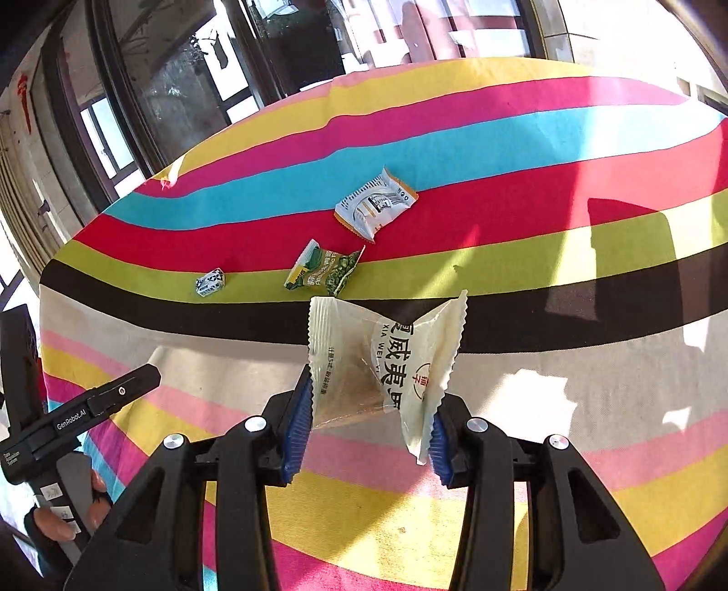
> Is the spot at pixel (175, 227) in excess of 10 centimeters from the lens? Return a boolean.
True
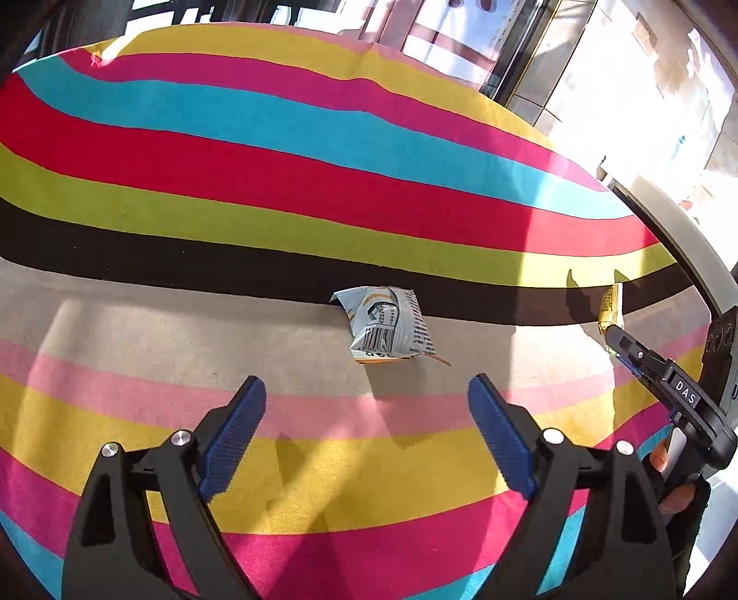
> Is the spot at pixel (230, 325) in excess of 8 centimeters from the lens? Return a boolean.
True
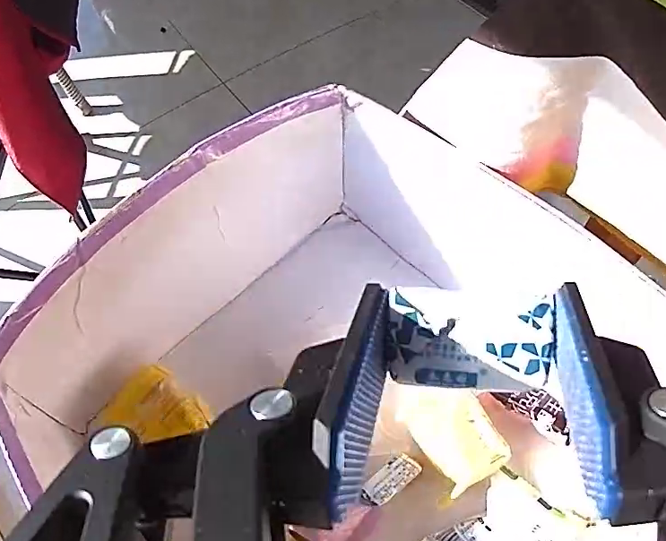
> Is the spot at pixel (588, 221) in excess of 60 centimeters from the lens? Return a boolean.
False
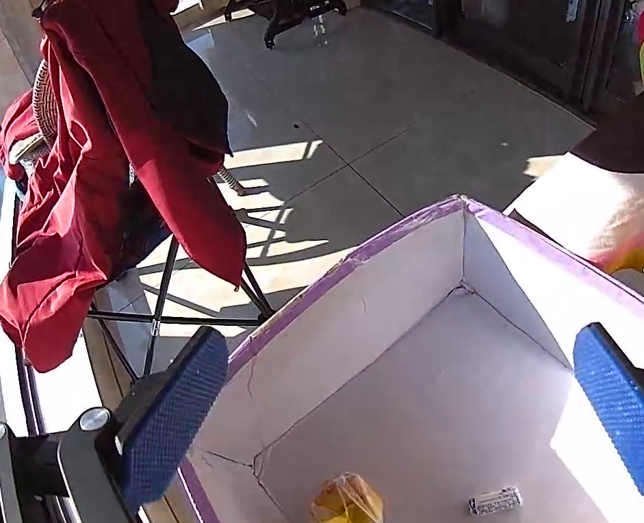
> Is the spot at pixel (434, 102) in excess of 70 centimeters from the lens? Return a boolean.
True
